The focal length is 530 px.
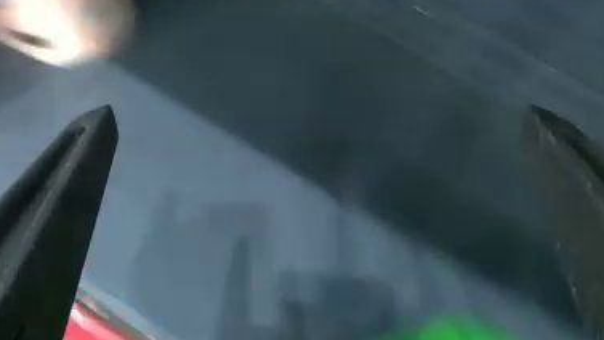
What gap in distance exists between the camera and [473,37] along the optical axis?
1.335 feet

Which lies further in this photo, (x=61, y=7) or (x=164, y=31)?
(x=164, y=31)

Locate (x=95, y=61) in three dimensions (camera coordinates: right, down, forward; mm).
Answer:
(-147, -77, 373)

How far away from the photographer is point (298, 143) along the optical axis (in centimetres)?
38.0

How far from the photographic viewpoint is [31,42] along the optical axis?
343mm

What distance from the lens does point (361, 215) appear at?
0.365 meters

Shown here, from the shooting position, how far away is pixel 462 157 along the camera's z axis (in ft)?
1.340

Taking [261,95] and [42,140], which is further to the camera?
[261,95]

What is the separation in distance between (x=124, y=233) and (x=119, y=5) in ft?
0.547

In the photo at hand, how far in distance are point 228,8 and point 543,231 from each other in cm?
28.8

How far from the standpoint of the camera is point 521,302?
0.360 m

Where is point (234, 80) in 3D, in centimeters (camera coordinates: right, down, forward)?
(-5.0, -6.5, 39.3)

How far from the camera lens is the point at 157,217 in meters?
0.328

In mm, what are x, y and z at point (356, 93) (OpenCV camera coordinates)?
(42, -58, 415)

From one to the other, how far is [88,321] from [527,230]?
294mm

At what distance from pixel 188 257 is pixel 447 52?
0.255 metres

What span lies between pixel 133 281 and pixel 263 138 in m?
0.130

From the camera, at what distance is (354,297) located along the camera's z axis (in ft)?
1.100

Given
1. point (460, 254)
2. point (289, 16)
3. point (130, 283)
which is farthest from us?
point (289, 16)

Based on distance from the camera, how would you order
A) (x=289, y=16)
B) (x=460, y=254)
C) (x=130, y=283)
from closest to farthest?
(x=130, y=283)
(x=460, y=254)
(x=289, y=16)

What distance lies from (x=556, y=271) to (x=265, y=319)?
8.04 inches

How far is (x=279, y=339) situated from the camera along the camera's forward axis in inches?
12.24

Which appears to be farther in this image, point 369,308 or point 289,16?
point 289,16
